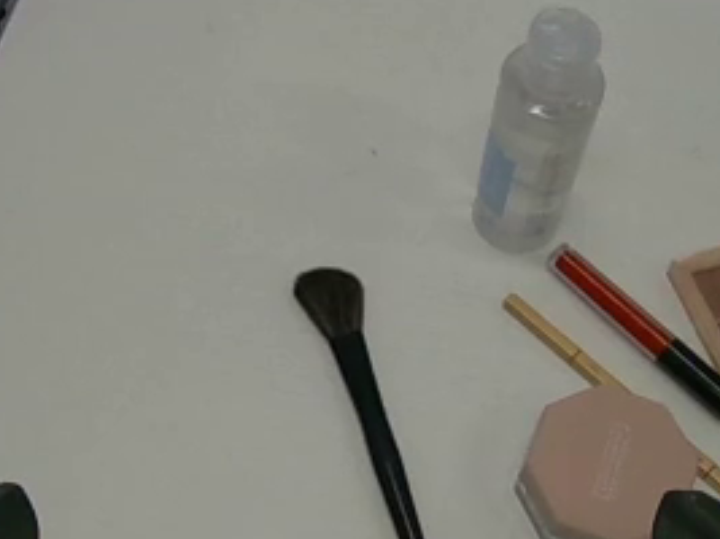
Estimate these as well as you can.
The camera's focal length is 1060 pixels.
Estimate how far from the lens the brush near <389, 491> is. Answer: 40.5 cm
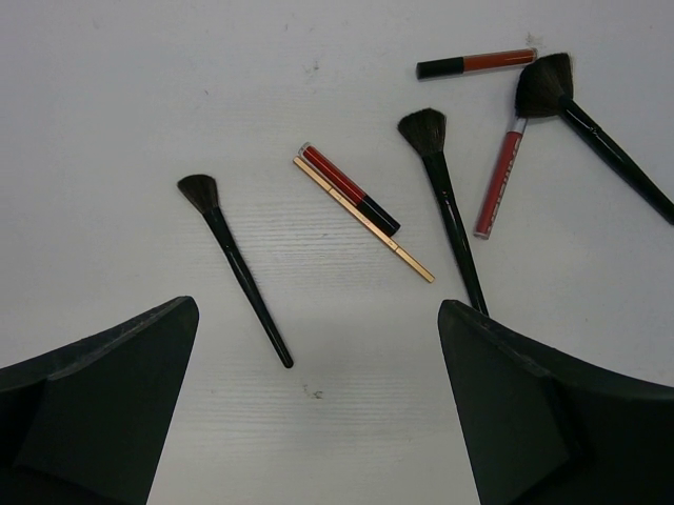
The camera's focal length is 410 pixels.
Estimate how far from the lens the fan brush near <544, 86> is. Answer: 33.6 cm
